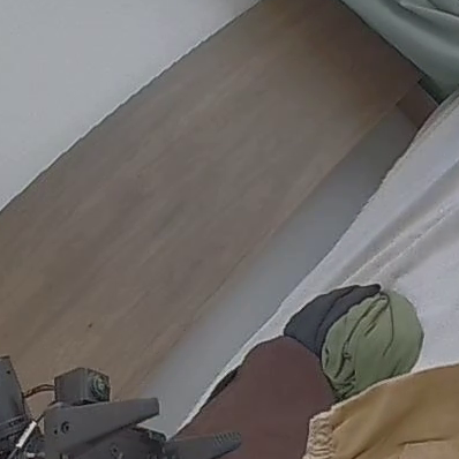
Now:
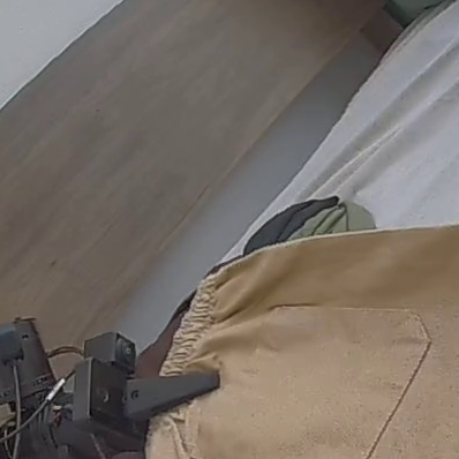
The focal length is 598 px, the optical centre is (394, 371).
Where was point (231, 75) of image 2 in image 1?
[269, 146]
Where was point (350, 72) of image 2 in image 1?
[385, 145]
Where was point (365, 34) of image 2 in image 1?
[400, 108]
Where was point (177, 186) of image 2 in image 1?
[213, 254]
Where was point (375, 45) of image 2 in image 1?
[410, 119]
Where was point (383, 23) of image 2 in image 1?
[418, 98]
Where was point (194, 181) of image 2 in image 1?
[230, 250]
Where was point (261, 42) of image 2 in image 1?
[299, 114]
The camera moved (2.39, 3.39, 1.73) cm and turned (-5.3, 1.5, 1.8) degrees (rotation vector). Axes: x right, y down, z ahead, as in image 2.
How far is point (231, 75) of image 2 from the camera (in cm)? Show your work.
Same point in image 1: (269, 146)
Lens distortion: too large to triangulate
Depth: about 111.5 cm
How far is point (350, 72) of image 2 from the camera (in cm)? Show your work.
Same point in image 1: (385, 145)
Lens distortion: too large to triangulate
Depth: about 126.8 cm
